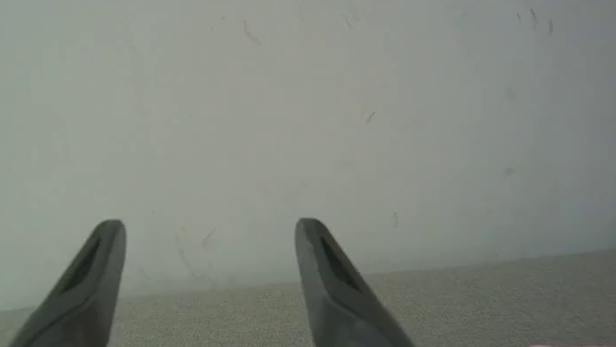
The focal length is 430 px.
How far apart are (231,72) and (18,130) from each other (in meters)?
0.262

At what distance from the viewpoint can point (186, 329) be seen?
14.21 inches

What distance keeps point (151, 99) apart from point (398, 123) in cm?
27.6

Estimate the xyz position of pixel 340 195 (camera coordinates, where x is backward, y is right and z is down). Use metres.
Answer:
(-0.536, 0.036, 0.026)

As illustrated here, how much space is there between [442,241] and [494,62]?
0.218 m

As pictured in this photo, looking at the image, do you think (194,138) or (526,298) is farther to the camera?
(194,138)

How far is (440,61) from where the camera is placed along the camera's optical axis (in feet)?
1.600

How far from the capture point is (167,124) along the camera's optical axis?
47.8 centimetres

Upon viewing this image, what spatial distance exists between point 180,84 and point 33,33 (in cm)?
16.8

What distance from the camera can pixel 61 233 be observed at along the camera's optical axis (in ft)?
1.686

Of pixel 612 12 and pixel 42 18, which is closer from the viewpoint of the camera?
pixel 42 18

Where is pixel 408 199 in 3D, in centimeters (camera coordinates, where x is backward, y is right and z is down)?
(-54.9, 11.6, 3.1)

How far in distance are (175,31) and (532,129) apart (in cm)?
40.8

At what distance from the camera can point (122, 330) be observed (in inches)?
14.48

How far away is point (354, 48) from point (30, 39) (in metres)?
0.349

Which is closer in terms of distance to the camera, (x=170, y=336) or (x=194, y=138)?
(x=170, y=336)

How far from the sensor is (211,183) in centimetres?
51.2

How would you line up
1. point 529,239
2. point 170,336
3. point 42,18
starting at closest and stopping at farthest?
point 170,336 < point 42,18 < point 529,239

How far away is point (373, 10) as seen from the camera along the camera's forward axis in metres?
0.459

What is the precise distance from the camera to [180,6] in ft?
1.420

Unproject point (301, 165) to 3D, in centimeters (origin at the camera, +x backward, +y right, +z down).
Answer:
(-51.6, -0.9, -1.0)

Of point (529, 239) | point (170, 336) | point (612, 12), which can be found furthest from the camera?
point (529, 239)

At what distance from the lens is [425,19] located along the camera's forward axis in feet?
1.541
